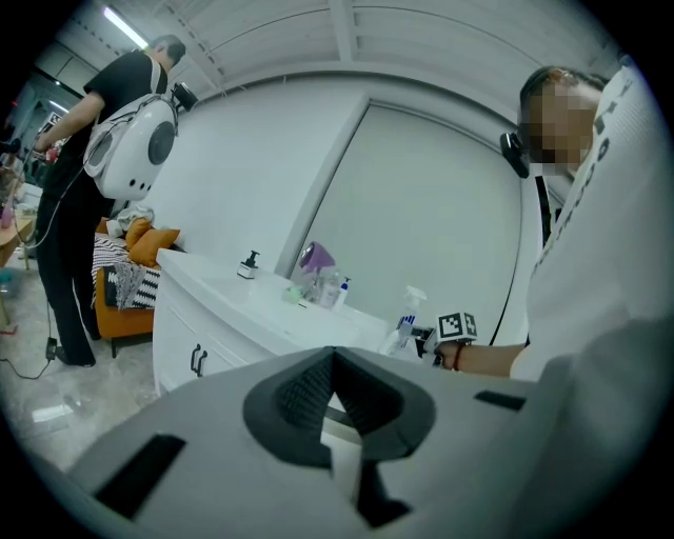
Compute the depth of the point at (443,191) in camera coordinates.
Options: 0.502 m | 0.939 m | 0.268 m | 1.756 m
0.939 m
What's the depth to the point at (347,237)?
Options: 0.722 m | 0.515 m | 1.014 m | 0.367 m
1.014 m
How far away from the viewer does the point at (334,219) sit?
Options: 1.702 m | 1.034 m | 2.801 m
1.034 m
